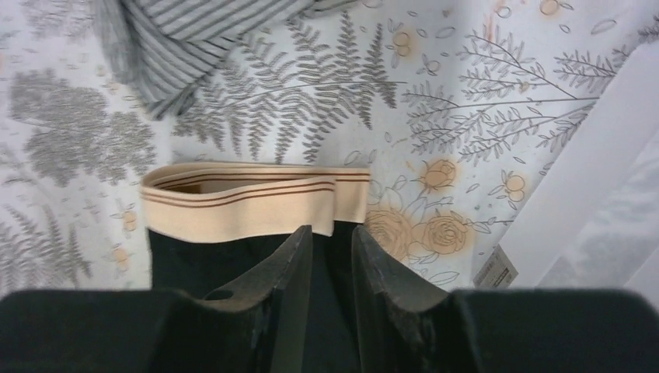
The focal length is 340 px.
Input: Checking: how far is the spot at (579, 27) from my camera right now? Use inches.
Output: 7.0 inches
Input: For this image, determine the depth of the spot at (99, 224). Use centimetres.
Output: 27.1 centimetres
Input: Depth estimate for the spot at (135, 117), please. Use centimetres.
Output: 24.2 centimetres
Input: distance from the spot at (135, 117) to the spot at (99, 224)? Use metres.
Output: 0.098 metres
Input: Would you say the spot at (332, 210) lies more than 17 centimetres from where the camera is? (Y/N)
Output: Y
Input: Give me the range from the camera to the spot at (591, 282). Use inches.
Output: 8.0 inches
